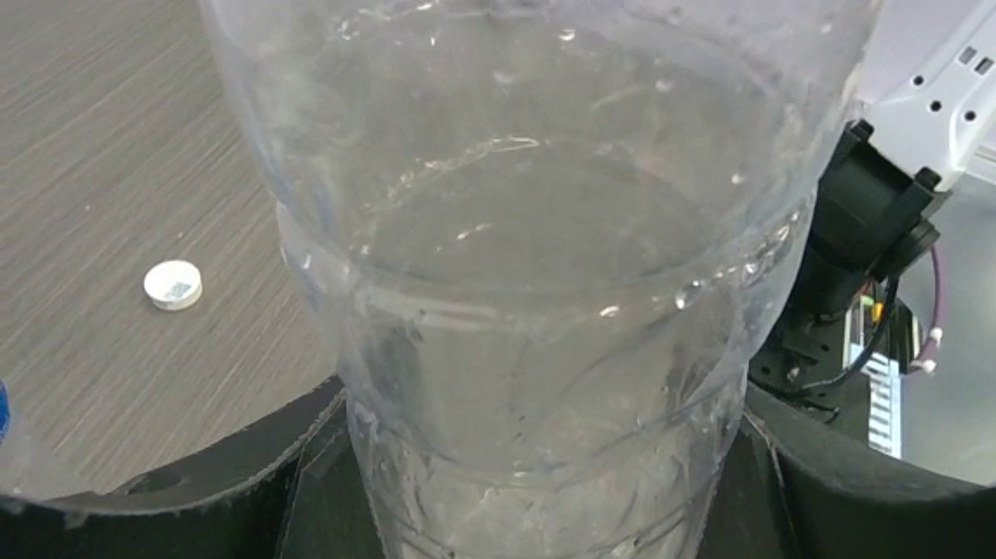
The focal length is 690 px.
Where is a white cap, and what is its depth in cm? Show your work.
Pixel: (171, 284)
Edge pixels: (145, 285), (201, 285)
Span in the image = 201 - 145 = 56 px
Physical span: about 3.2 cm
Depth = focal length * physical span / span in the image = 690 * 3.2 / 56 = 39.4 cm
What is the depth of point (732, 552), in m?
0.096
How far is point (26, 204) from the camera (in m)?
0.438
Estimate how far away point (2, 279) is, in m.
0.402
